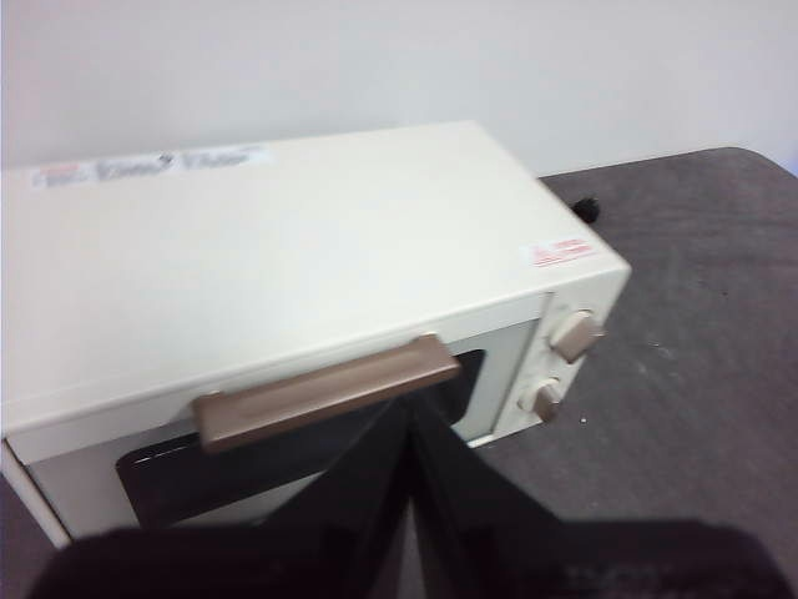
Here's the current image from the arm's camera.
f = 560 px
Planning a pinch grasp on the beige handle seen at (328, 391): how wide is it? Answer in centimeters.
2.6cm
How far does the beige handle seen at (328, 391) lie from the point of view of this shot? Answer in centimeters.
28.4cm
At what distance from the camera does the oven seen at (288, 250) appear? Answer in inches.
13.2in
